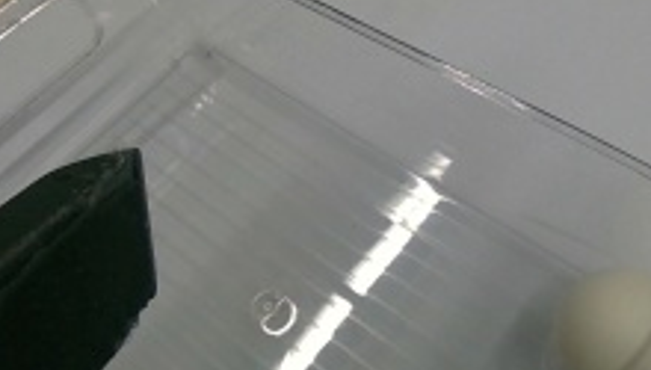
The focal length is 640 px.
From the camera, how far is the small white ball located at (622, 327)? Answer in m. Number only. 0.177
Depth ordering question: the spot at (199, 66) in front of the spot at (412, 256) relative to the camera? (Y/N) N.
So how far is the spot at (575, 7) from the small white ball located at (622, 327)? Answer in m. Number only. 0.173
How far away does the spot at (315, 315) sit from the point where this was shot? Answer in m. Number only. 0.247
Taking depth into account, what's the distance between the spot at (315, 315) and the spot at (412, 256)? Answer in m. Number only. 0.043
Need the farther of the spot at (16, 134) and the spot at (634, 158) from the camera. spot at (16, 134)
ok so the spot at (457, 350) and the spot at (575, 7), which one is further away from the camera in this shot spot at (575, 7)
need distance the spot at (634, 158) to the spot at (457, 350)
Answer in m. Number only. 0.105
